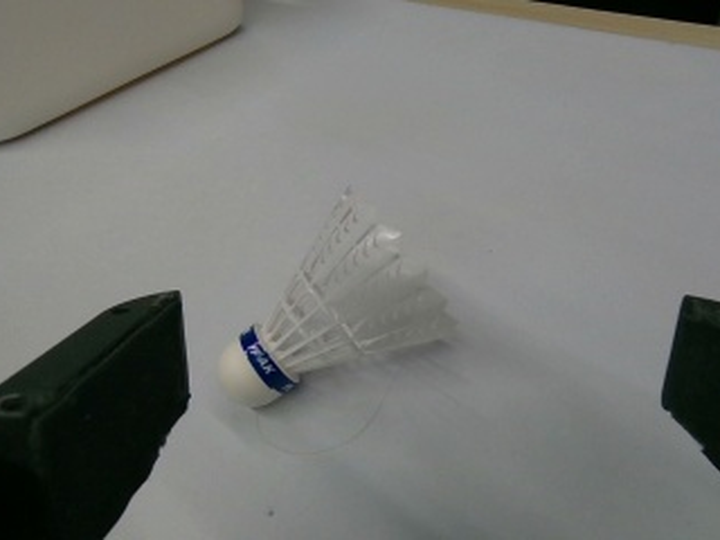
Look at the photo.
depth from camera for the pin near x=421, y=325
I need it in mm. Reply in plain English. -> There isn't a pin in this view.
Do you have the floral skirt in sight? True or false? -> False.
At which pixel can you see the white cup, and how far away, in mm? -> I can't find the white cup in this picture.
